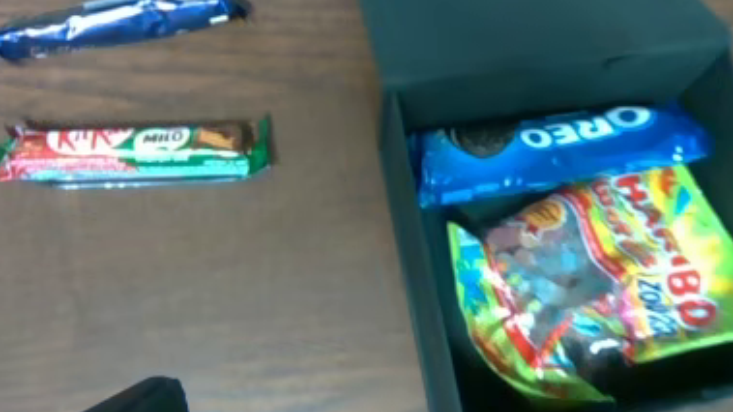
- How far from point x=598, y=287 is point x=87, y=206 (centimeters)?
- I get 28.4 cm.
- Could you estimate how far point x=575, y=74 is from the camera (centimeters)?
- 32.3 cm from the camera.
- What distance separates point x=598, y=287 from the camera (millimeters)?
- That's 329 mm.
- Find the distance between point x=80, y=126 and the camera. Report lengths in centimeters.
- Its depth is about 38.7 cm.
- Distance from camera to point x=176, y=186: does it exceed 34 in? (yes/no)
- No
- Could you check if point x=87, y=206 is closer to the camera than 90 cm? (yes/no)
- Yes
